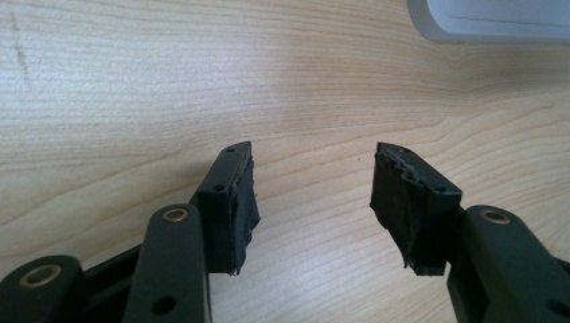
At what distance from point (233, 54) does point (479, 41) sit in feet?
0.57

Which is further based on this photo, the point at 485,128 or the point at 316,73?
the point at 485,128

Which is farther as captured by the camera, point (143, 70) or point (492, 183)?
point (492, 183)

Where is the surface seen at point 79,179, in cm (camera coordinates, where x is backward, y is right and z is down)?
(-9.9, -7.0, 0.6)

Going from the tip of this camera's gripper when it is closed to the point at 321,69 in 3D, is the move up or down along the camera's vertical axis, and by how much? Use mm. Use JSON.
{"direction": "up", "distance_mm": 47}

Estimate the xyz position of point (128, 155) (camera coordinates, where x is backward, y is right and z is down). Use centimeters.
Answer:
(-10.6, -5.7, -0.2)

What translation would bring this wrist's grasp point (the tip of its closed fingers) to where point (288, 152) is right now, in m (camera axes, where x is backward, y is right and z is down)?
(-0.024, -0.008, -0.006)

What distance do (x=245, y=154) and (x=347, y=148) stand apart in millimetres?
73

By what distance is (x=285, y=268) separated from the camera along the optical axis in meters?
0.14

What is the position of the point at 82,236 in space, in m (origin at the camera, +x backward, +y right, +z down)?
(-0.100, -0.070, 0.026)

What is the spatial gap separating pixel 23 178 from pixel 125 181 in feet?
0.10

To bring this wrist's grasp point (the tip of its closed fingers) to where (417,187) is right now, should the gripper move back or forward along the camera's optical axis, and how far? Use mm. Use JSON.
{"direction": "back", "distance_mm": 33}

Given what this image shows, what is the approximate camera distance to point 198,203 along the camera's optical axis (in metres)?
0.07

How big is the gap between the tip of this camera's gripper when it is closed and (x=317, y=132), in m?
0.04

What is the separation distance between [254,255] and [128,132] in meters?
0.07

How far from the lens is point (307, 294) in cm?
14.2

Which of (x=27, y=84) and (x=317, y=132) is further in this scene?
(x=317, y=132)

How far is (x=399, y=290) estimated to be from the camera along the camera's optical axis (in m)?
0.17

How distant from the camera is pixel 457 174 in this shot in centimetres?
19.5

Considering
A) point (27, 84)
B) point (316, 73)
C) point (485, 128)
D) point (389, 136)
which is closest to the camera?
point (27, 84)

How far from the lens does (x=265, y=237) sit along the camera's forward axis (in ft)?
0.43

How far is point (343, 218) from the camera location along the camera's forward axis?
0.15 meters

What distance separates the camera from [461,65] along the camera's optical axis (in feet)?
0.64

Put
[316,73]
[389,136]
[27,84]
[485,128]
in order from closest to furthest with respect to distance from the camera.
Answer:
[27,84], [316,73], [389,136], [485,128]

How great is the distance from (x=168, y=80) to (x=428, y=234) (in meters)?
0.10

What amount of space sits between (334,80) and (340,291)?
0.356 feet

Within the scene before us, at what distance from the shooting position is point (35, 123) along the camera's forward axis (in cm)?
9.3
